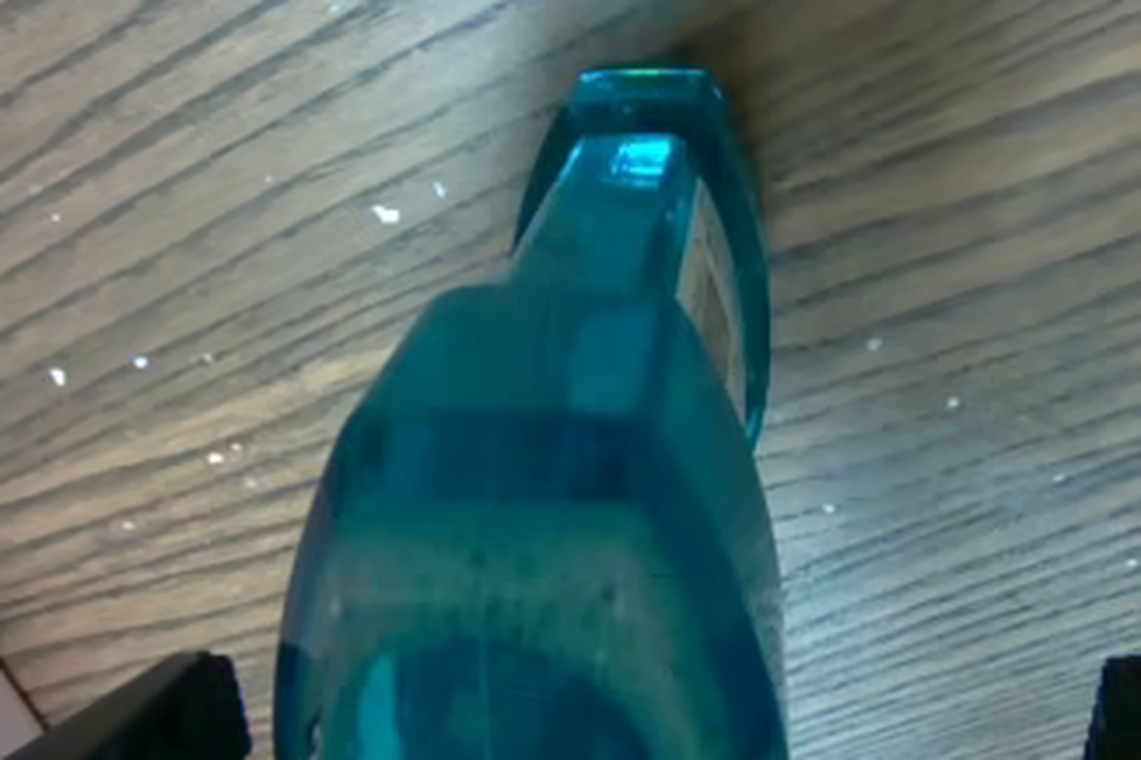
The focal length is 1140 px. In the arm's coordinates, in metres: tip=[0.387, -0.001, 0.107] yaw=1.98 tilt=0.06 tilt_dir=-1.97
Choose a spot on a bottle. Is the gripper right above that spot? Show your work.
Bottle: pixel (530, 660)
Going straight down, the gripper lands at: (678, 257)
Gap right in the picture ≈ -0.006 m
Gap up in the picture ≈ 0.022 m, after correcting for the viewing angle (in raw pixels, the point is below the landing spot)
Picture right, in the arm's axes = (cos(yaw), sin(yaw)) = (cos(1.98), sin(1.98)) = (-0.398, 0.917)
Picture up, in the arm's axes = (-sin(yaw), cos(yaw)) = (-0.917, -0.398)
Move = gap right · picture right + gap up · picture up = -0.006 · (-0.398, 0.917) + 0.022 · (-0.917, -0.398) = (-0.018, -0.014) m
Goal = tip + move = (0.387, -0.001) + (-0.018, -0.014) = (0.369, -0.015) m
Distance to move = √((-0.018)² + (-0.014)²) = 0.023 m
Lined up (within 0.02 m)? 0.023 ≥ 0.02, so no
